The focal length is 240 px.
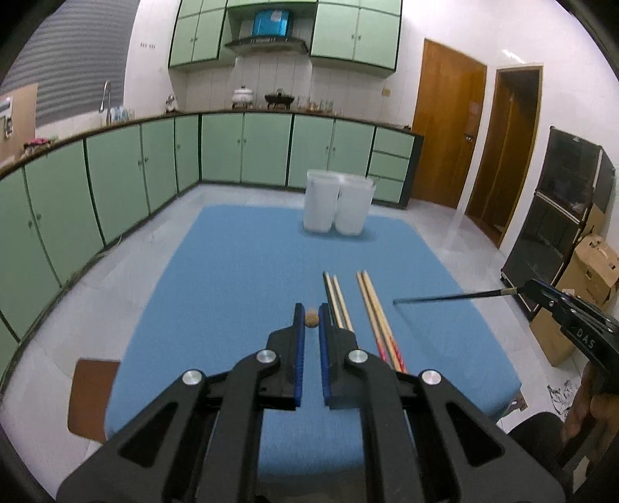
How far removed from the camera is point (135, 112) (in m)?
1.458

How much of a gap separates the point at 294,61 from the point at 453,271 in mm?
2524

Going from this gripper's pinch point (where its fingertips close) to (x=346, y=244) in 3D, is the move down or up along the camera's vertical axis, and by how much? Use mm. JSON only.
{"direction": "up", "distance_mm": 54}

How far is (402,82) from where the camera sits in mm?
1949

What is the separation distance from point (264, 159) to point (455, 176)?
7.450ft

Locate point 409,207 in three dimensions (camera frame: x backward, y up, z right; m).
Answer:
(-2.322, 0.483, 1.035)

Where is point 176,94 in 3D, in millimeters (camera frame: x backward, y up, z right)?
(-1951, 1827, -1549)

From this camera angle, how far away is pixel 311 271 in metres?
0.413

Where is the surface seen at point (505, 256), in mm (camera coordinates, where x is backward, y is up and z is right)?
(-1743, -27, 1891)

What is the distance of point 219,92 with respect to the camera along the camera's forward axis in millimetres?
2141

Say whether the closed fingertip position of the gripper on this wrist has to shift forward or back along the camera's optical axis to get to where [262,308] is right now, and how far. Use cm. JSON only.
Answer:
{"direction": "forward", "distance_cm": 19.8}

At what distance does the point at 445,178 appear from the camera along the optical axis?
2.496m

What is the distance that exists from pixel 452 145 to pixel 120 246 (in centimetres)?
335.2

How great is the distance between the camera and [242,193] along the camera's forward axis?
2095 millimetres

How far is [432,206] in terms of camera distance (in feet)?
8.383

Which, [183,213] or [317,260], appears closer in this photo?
[317,260]

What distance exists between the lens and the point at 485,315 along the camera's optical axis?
105.5 cm

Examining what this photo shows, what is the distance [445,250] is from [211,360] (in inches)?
71.38

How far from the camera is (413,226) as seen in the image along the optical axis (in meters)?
1.935

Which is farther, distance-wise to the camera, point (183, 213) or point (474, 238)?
point (474, 238)

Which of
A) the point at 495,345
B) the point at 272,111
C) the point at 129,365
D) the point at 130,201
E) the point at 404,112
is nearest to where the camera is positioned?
the point at 129,365

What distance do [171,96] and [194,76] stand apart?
537mm

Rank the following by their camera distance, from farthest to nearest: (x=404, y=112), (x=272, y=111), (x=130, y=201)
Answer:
(x=404, y=112), (x=272, y=111), (x=130, y=201)

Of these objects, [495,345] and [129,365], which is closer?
[129,365]

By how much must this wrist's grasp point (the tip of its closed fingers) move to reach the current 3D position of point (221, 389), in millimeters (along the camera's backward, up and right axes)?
(64, -11, -30)

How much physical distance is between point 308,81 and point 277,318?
8.542ft

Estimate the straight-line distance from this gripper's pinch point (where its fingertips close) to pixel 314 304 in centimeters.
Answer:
22.2
